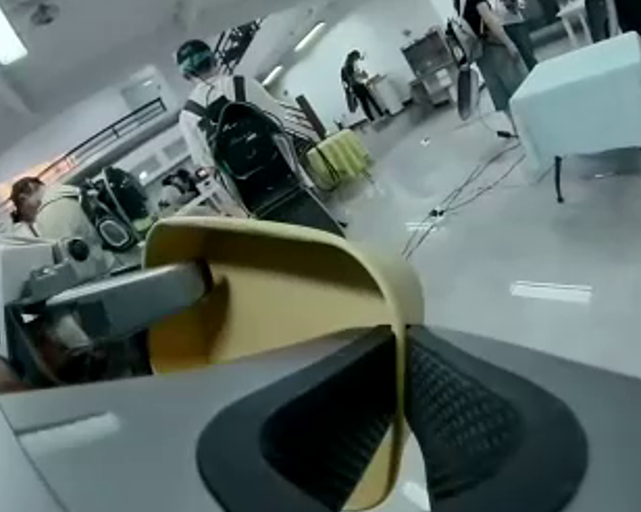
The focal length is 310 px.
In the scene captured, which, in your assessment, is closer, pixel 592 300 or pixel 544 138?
pixel 592 300

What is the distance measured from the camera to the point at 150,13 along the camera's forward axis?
2.70m

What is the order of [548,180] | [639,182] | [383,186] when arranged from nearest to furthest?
[639,182] → [548,180] → [383,186]

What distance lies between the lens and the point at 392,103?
534.0cm

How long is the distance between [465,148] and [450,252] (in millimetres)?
1646

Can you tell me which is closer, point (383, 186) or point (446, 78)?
point (383, 186)

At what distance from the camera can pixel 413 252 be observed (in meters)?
2.04

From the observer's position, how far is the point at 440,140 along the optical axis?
139.50 inches

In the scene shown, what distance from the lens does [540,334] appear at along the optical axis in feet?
3.37

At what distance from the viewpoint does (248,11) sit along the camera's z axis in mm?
3544

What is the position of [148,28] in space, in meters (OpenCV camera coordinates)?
(-2.171, -2.462, 2.988)

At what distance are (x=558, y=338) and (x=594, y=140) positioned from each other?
891 millimetres

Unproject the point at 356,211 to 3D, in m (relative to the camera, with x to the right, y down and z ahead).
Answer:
(0.380, -0.470, 3.343)

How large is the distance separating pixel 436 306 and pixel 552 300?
1.895ft

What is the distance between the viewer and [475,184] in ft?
7.17

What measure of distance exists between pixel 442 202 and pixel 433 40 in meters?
3.50

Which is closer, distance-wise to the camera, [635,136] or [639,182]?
[635,136]

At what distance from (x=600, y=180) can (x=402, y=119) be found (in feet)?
14.43

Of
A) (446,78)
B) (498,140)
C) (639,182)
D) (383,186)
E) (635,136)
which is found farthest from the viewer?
(446,78)

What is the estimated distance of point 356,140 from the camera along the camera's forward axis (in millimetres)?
3818

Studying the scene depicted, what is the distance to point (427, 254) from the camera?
1.92m

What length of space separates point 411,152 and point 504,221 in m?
2.51

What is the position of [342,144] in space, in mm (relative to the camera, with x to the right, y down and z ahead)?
(239, -1366, 3741)
